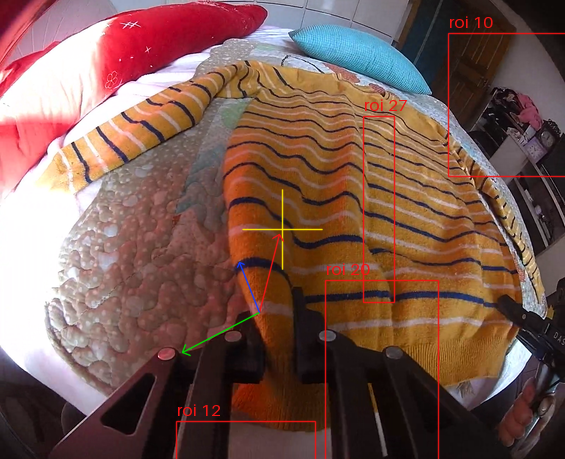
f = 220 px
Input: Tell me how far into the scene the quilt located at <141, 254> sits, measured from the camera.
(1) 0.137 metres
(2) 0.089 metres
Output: 1
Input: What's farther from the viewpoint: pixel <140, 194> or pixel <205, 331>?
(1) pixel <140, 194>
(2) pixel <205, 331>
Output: 1
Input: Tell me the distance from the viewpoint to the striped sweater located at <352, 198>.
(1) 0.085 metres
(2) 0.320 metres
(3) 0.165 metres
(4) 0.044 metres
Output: 3
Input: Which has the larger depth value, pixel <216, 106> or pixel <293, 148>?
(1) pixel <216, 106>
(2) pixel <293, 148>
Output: 1
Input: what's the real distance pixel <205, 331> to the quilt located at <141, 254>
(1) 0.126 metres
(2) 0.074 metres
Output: 2
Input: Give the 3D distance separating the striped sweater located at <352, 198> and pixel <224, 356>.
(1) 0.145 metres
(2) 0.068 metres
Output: 1
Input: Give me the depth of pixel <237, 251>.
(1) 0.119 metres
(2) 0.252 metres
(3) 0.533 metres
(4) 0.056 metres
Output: 1
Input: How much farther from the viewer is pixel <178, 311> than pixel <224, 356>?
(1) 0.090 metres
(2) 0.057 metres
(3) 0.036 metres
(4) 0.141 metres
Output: 2
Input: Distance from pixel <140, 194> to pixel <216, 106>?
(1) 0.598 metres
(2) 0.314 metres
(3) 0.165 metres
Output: 3
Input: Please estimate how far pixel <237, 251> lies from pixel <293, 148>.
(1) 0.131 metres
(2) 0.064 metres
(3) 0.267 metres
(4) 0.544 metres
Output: 1
